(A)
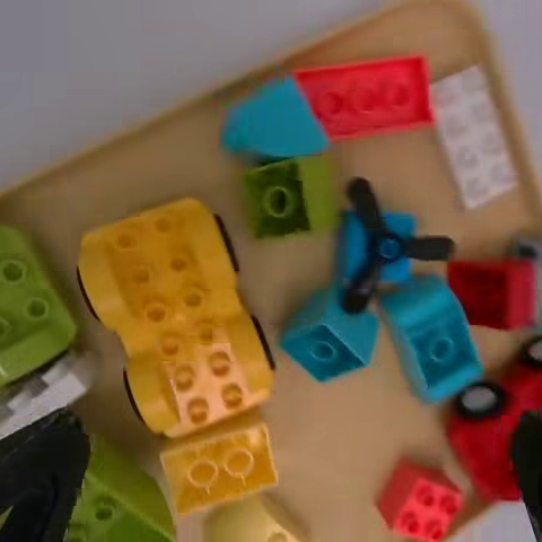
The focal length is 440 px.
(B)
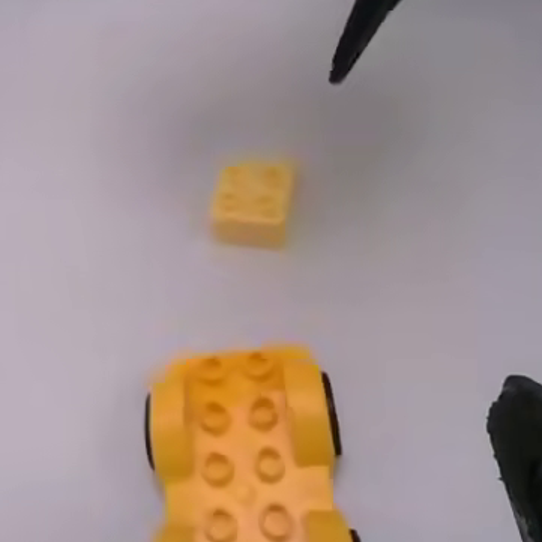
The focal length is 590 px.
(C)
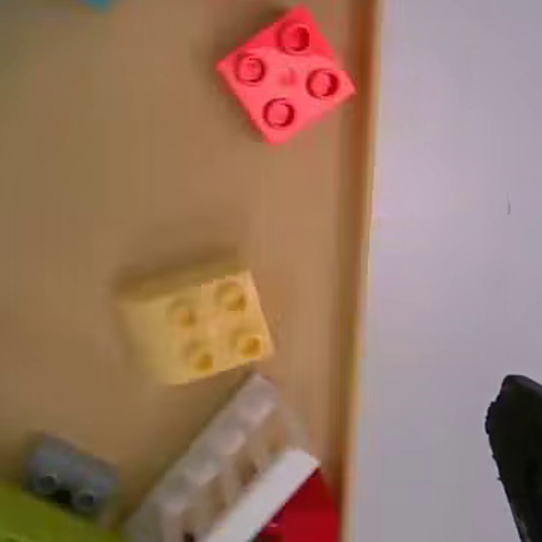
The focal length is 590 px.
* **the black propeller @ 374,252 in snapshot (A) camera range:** 20 cm
